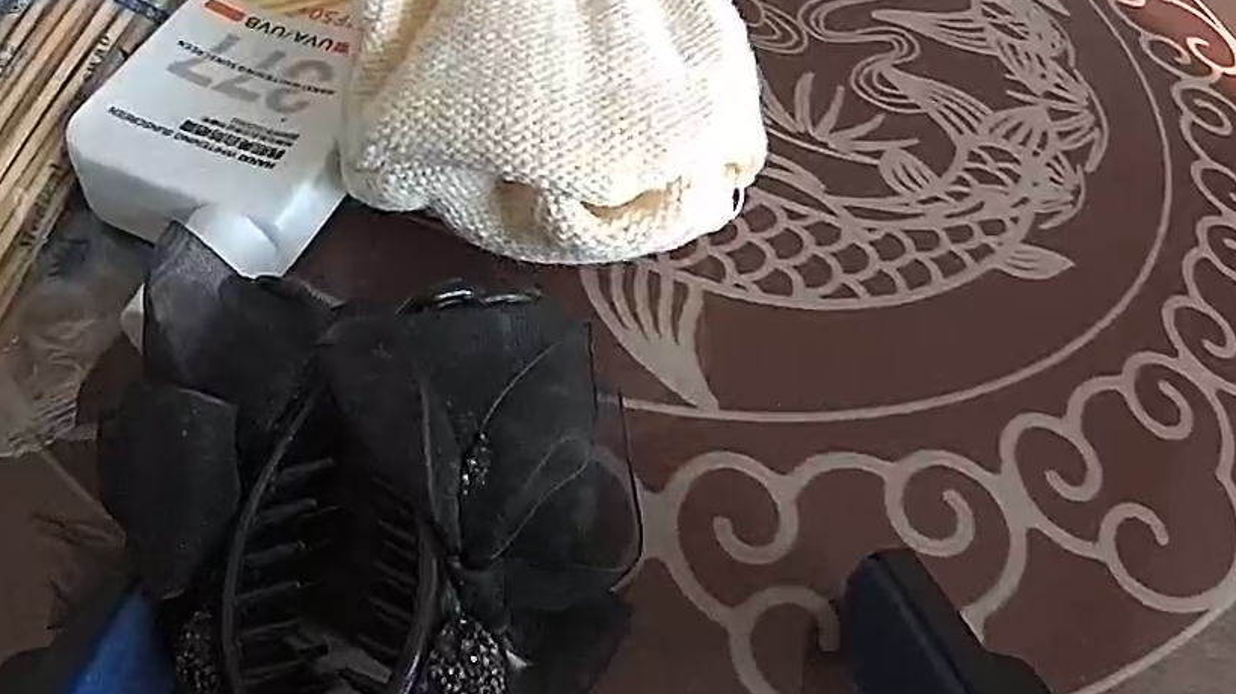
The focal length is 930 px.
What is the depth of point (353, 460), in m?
0.11
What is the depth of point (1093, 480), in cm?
13.6
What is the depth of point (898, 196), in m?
0.18
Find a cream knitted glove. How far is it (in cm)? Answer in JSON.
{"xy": [553, 85], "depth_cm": 12.7}
